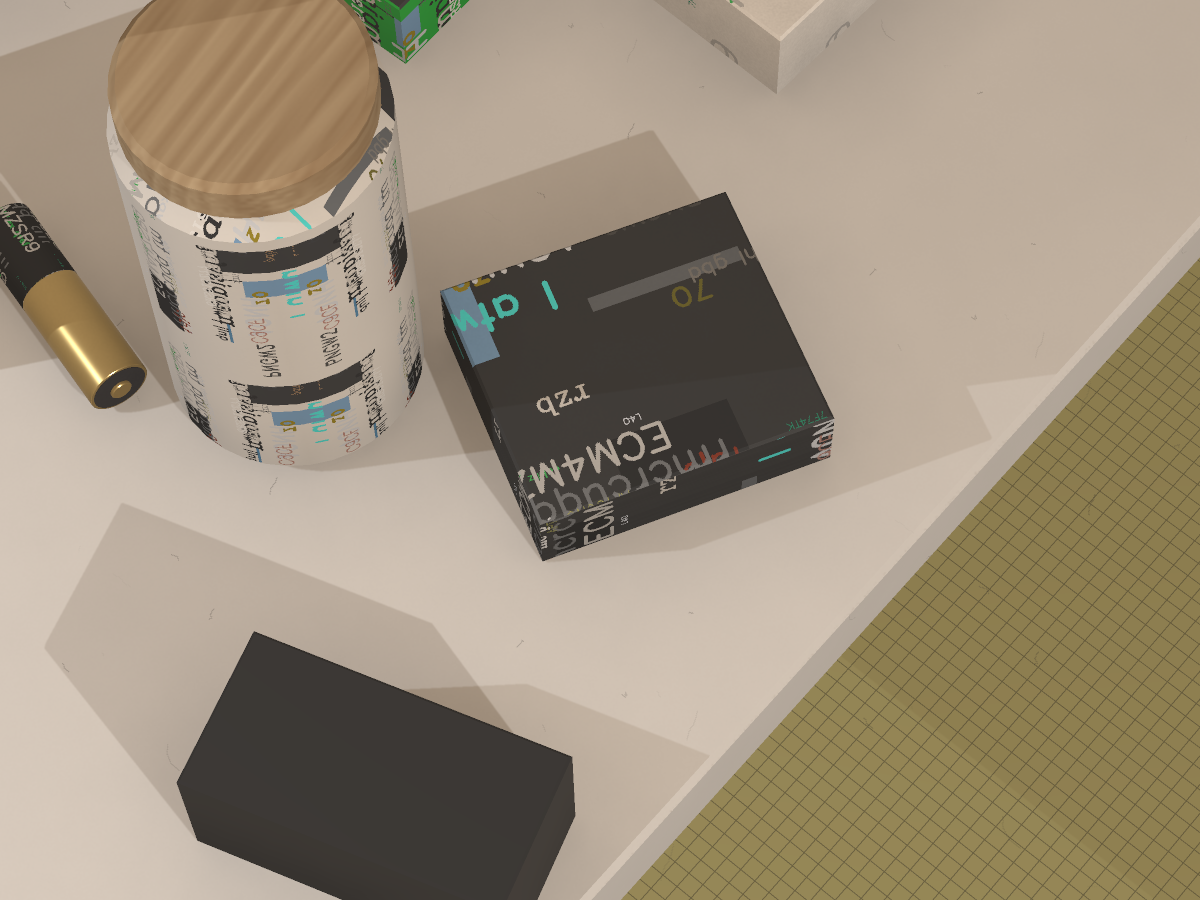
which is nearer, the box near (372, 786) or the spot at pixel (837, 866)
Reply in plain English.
The nearer one is the box near (372, 786).
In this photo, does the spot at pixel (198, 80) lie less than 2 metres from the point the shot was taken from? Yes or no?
Yes
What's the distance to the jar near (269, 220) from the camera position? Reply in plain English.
Roughly 0.80 metres.
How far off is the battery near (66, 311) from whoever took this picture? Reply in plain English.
Close to 0.92 metres.
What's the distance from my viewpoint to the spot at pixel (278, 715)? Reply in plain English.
0.84 metres or so.
